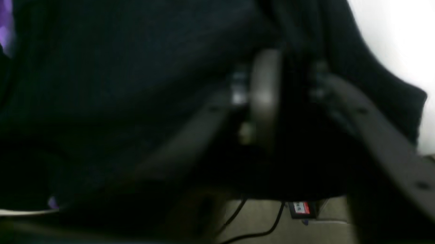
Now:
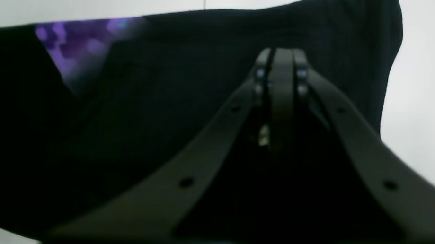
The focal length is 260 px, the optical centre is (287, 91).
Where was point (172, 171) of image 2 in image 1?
on the gripper
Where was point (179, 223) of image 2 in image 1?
on the gripper
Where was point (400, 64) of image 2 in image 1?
out of view
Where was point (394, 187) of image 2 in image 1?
on the gripper
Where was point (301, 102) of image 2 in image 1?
on the gripper
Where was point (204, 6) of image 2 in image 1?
out of view
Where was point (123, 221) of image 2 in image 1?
on the gripper
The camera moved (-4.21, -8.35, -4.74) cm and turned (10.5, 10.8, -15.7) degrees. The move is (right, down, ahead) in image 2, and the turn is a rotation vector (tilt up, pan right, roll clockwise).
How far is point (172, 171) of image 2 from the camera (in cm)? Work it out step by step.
In image 1: it moves with the camera, so can't triangulate
Depth by eye ≈ 6.1 cm
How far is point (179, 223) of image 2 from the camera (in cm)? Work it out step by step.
In image 1: it moves with the camera, so can't triangulate
Depth by eye ≈ 4.6 cm
